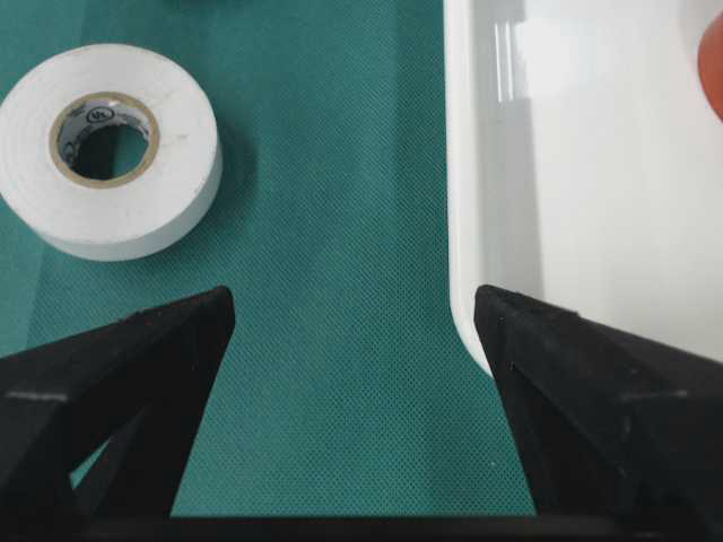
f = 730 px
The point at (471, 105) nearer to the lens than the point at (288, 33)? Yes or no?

yes

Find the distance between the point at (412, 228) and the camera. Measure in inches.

10.5 inches

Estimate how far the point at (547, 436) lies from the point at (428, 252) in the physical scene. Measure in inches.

5.7 inches

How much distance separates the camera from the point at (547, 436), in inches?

4.9 inches

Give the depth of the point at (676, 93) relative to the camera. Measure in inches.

11.4 inches

